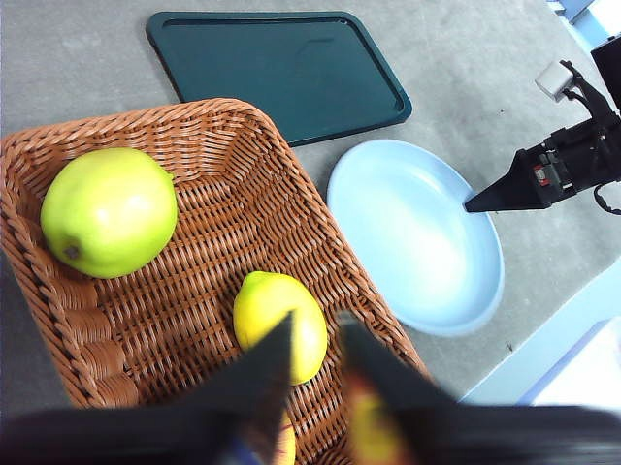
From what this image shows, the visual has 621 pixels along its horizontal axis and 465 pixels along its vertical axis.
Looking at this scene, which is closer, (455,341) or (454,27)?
(455,341)

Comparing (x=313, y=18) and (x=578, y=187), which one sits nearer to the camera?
(x=578, y=187)

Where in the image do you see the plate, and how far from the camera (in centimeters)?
(418, 242), 44.4 centimeters

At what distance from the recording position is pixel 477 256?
1.542ft

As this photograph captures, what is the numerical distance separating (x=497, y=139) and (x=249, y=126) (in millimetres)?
379

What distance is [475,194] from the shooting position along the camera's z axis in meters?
0.489

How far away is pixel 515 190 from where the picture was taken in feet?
1.458

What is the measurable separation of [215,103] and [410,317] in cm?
24.5

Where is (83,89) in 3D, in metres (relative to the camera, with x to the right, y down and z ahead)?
(-0.191, -0.117, 0.361)

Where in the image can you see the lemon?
[279,311]

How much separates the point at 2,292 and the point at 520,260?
0.484 m

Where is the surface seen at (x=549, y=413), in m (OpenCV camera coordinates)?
(0.029, 0.023, 0.056)

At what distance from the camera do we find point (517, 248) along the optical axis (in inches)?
20.09

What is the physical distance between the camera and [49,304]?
22.6 centimetres

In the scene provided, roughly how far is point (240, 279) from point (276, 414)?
0.241 metres

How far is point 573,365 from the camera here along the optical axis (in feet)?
1.528

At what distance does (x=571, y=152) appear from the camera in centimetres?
39.5

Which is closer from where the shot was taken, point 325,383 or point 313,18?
point 325,383

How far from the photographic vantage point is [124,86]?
1.243 ft

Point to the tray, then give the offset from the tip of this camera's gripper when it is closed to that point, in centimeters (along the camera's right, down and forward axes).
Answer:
[277, 68], offset (-4.3, -20.3, 34.1)
